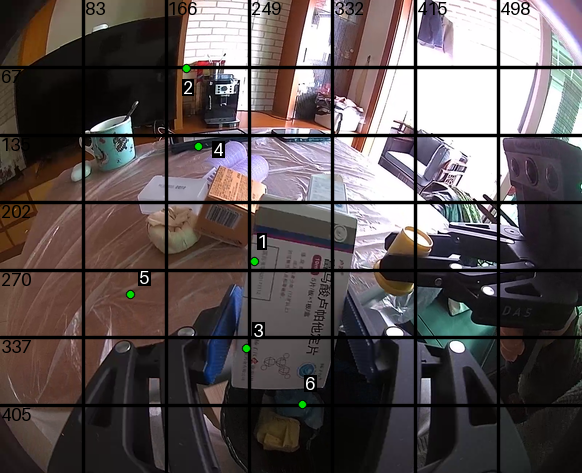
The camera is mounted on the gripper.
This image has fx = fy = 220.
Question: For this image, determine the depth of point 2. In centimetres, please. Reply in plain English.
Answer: The camera is separated from point 2 by 114.3 cm.

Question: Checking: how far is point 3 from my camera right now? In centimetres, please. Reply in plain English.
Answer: Along the camera's viewing axis, point 3 is 8.6 cm out.

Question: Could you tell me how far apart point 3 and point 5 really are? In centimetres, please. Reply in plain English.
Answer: Taking depth into account, point 3 and point 5 are 13.6 cm apart.

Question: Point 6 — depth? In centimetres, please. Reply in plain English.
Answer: In camera coordinates, point 6 has a depth of 29.3 cm.

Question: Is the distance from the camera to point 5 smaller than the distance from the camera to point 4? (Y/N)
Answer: Y

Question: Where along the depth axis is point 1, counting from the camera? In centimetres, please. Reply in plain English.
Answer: Point 1 sits 9.0 cm from the camera.

